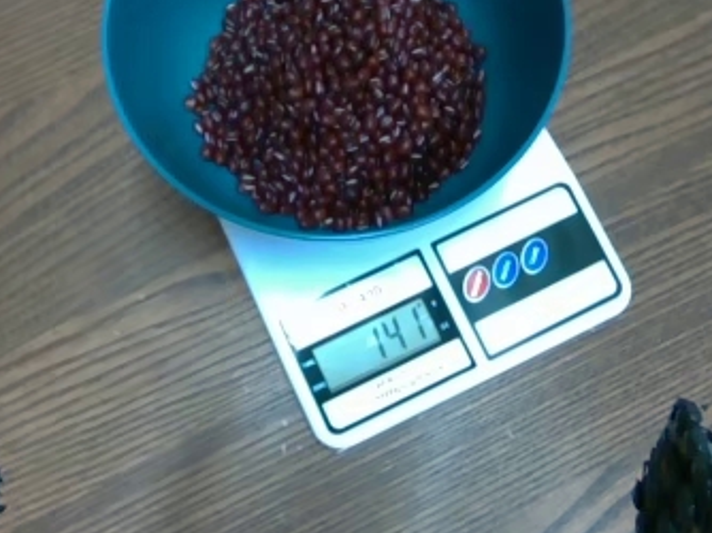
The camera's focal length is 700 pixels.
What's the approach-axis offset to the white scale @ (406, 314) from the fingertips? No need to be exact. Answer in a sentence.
Moving straight along its axis, the tool tip reaches the level of the white scale @ (406, 314) after 18 cm.

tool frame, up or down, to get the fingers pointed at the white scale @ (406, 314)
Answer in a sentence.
In the gripper's own frame, pointing straight at the white scale @ (406, 314) requires the gripper to move down.

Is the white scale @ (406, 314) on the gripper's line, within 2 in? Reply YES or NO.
NO

